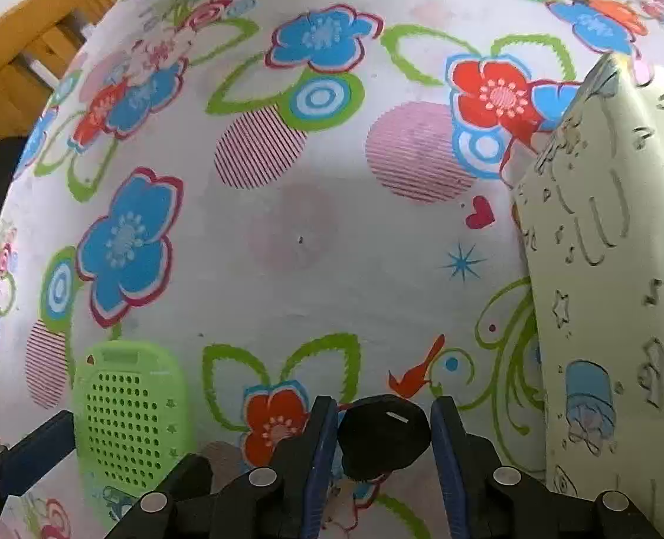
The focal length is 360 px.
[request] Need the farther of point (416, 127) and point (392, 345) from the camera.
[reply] Point (416, 127)
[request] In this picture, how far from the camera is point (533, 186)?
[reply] 0.126 m
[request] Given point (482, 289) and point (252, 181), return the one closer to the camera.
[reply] Point (482, 289)
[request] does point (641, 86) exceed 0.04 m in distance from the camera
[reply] Yes
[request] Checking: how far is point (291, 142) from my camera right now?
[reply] 0.188 m
